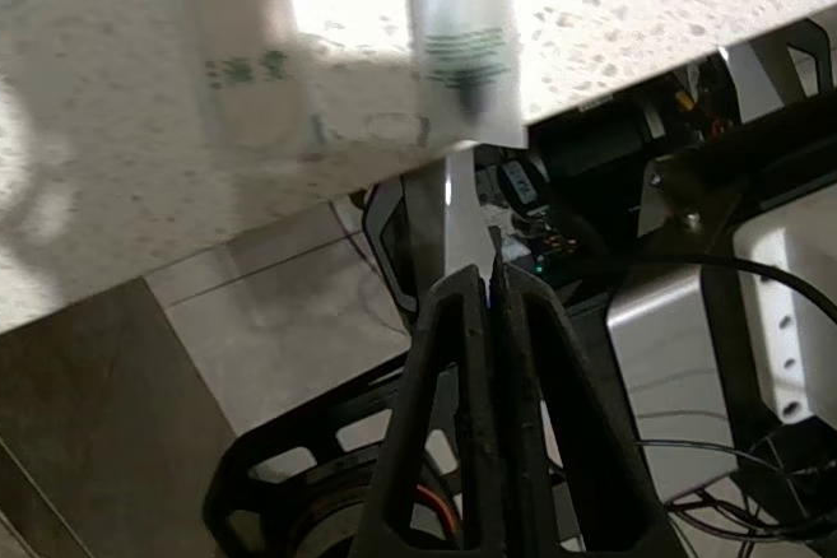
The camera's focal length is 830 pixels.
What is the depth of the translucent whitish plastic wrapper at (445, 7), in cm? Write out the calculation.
Actual size ≈ 3.2 cm
Edge pixels: (409, 11), (510, 2)
Size in pixels = √((510 − 409)² + (11 − 2)²) = 101 px
Depth = focal length × actual size / size in pixels = 830 × 3.2 / 101 = 26.3 cm
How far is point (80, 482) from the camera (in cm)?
73.4
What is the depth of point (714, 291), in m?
0.419
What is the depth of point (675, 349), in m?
0.423
